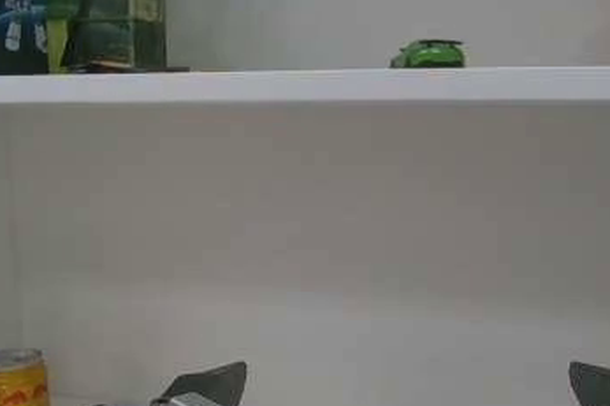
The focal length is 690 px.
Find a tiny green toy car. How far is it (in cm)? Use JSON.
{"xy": [424, 53], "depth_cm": 45.5}
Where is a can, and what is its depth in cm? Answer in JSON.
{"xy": [13, 375], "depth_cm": 63.2}
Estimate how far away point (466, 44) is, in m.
0.63
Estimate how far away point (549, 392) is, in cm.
64.9
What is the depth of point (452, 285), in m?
0.66
